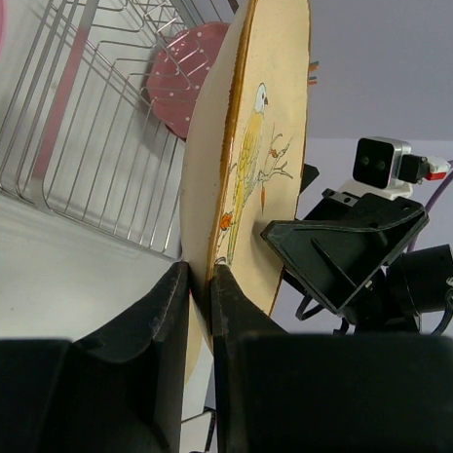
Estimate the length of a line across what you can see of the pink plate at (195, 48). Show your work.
Actual size ~ 15.0 cm
Edges: (162, 120), (197, 27)
Apparent size = sqrt((197 - 162)**2 + (120 - 27)**2) = 99 px
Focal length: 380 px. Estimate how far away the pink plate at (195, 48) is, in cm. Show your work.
Depth = focal length * actual size / apparent size = 380 * 15.0 / 99 = 57.6 cm
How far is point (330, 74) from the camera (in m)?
0.752
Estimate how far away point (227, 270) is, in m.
0.130
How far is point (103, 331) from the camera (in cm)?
8.1
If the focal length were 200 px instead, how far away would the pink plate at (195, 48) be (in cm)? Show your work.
Depth = focal length * actual size / apparent size = 200 * 15.0 / 99 = 30.3 cm
